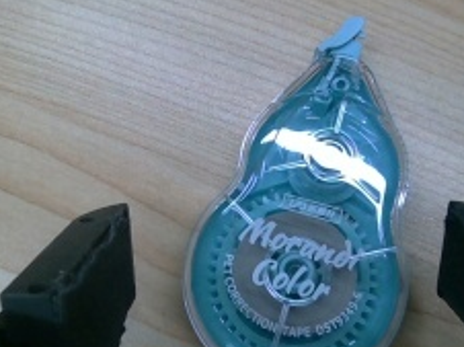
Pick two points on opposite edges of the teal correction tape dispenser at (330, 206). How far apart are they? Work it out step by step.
Real size ≈ 4.5 cm
Edge pixels: (210, 206), (399, 206)
Size in pixels = 399 - 210 = 189 px
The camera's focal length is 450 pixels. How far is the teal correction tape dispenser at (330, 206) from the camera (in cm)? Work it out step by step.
Depth = focal length * real size / size in pixels = 450 * 4.5 / 189 = 10.7 cm
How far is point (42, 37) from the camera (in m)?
0.133
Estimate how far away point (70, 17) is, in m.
0.135
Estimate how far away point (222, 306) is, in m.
0.103
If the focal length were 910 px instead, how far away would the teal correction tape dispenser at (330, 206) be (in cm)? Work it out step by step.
Depth = focal length * real size / size in pixels = 910 * 4.5 / 189 = 21.7 cm
